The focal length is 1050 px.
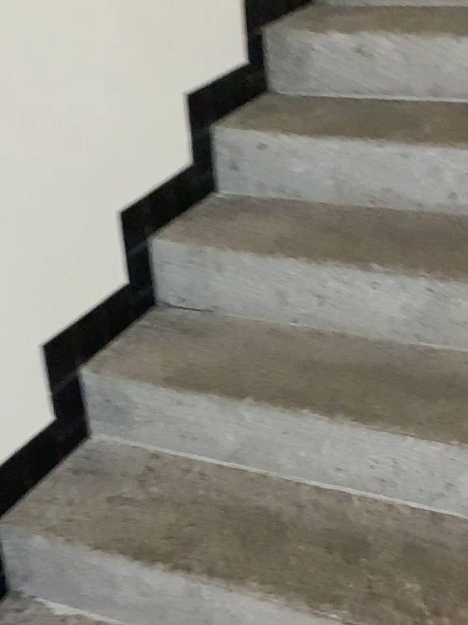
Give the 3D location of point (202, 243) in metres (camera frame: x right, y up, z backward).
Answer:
(-0.06, 0.14, -2.17)

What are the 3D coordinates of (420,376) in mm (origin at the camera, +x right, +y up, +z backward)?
(334, -115, -1873)

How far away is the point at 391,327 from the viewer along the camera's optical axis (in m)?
1.97

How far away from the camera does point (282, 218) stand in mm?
2228

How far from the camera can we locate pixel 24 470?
189 cm

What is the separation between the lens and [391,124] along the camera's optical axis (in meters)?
2.30

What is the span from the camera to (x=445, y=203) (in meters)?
2.17

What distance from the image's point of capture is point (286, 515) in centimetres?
177

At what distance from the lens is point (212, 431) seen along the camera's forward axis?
1920 mm

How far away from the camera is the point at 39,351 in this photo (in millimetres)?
1901

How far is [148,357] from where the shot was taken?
2022mm

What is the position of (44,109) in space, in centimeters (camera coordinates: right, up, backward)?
(-33, 35, -182)

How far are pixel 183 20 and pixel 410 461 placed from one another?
1.06 m
